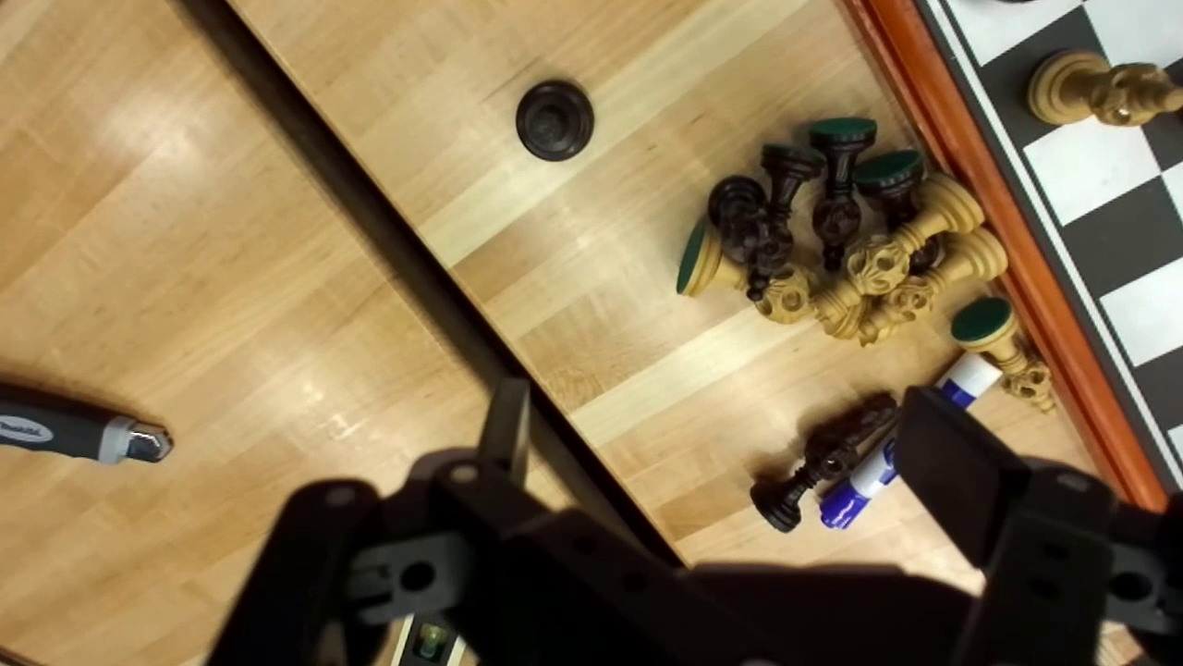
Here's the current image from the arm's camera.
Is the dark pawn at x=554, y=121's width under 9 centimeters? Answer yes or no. yes
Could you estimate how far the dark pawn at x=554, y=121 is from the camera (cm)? 31.2
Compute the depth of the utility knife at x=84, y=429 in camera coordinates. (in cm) 40.2
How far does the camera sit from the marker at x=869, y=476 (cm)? 35.4
